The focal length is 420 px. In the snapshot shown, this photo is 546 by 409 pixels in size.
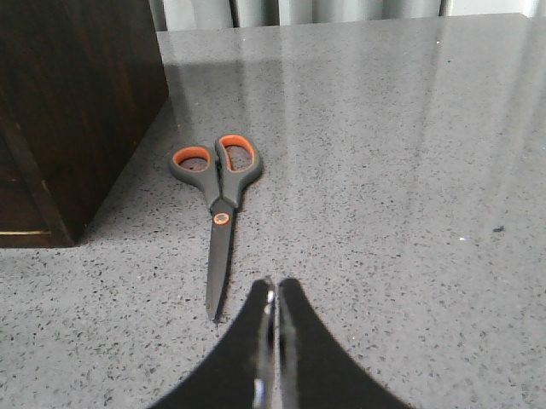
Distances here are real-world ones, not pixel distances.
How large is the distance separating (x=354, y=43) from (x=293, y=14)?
14.6cm

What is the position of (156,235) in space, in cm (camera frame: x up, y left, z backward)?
(-2.9, 8.5, -29.9)

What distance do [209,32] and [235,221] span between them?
480 millimetres

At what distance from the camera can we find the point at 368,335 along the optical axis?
226 millimetres

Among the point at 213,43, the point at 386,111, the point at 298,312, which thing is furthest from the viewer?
the point at 213,43

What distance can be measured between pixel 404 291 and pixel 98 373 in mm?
174

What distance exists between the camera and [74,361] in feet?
0.734

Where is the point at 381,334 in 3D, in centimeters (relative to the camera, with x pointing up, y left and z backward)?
(-7.5, -5.7, -22.6)

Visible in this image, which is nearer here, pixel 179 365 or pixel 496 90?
pixel 179 365

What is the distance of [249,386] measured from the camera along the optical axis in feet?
0.216

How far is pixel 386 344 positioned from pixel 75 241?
21.6 centimetres

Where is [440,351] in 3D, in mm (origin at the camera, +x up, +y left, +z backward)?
(-80, -84, -216)

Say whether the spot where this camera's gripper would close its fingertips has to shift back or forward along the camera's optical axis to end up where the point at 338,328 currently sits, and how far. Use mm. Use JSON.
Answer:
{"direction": "forward", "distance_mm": 113}

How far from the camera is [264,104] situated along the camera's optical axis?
462 millimetres

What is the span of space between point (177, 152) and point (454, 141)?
24.7 cm

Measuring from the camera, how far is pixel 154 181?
0.352 m

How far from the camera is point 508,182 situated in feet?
1.068

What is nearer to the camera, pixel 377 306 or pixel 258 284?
pixel 258 284

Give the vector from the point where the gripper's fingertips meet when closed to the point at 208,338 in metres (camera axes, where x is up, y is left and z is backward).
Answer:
(-0.047, 0.038, -0.112)

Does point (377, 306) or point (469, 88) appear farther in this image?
point (469, 88)

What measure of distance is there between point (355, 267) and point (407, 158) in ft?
0.458

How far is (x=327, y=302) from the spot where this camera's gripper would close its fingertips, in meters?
0.134

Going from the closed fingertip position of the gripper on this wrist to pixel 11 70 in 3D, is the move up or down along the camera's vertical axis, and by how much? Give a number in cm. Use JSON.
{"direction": "up", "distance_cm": 10.1}

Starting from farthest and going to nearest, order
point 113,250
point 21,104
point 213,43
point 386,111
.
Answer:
point 213,43, point 386,111, point 113,250, point 21,104

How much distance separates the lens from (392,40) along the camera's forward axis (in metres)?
0.604

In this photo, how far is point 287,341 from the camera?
0.268 feet

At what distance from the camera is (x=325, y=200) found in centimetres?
32.0
